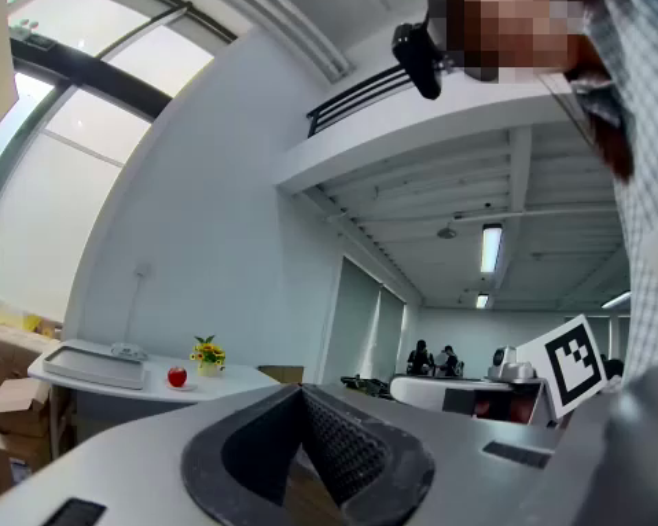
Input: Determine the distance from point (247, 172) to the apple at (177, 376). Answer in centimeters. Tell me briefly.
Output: 164 centimetres or so.
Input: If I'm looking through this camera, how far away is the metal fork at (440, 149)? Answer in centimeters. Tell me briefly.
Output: The camera can't see the metal fork from here.
